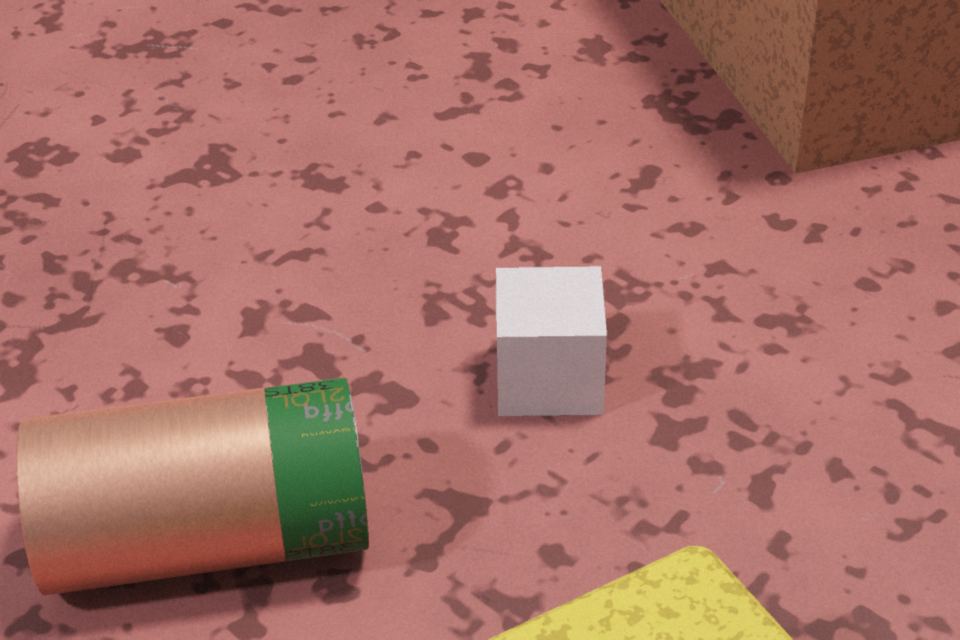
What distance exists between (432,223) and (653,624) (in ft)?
0.526

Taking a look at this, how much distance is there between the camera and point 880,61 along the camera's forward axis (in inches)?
15.77

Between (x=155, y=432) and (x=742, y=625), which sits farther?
(x=155, y=432)

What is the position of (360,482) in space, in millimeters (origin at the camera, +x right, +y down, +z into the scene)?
(-22, 29, 302)

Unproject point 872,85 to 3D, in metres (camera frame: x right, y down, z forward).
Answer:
(0.095, -0.057, 0.404)

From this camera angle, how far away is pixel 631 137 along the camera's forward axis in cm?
42.8

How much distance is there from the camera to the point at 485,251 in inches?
15.50

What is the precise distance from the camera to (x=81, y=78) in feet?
1.492

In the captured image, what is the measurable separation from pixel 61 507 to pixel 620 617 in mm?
102

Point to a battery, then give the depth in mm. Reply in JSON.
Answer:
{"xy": [190, 486], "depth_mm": 298}

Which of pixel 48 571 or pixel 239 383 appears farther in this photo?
pixel 239 383

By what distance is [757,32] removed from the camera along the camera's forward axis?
1.376 ft

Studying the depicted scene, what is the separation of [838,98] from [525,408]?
0.389 ft

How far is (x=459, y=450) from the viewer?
34.4 cm

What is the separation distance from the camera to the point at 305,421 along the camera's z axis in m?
0.304

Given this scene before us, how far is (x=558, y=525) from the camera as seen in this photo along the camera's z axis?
12.89 inches

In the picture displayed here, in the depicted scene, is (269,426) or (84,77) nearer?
(269,426)

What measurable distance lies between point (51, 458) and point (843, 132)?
0.213m
